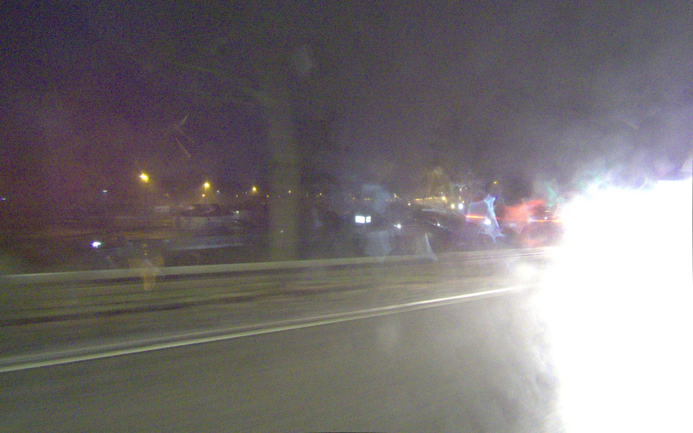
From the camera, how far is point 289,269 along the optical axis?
18.5 ft

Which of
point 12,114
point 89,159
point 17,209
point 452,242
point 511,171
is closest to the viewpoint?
point 12,114

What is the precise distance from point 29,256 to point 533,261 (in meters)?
13.3

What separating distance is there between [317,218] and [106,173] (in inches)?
279

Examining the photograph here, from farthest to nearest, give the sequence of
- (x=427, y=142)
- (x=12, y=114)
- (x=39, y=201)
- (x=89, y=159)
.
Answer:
1. (x=427, y=142)
2. (x=89, y=159)
3. (x=39, y=201)
4. (x=12, y=114)

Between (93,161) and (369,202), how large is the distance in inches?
369

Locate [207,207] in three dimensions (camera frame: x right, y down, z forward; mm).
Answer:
(-3842, -313, 9653)

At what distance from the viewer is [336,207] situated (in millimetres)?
16474

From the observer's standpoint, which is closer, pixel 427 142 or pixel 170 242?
pixel 170 242

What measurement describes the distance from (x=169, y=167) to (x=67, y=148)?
8.85ft

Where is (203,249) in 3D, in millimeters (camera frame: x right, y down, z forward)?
(-3877, 773, 9486)

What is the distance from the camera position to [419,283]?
7444mm

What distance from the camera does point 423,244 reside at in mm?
13267

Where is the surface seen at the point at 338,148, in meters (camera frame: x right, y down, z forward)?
(-0.49, -3.12, 16.36)

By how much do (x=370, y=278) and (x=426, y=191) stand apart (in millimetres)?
10675

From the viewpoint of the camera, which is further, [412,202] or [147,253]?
[412,202]

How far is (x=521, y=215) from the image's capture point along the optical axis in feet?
59.7

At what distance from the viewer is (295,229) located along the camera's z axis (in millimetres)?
10261

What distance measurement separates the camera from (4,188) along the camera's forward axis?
8652mm

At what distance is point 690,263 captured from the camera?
9.46 m

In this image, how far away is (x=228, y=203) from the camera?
32.9 ft

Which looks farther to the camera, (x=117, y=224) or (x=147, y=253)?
(x=117, y=224)

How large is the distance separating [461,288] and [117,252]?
8490 millimetres
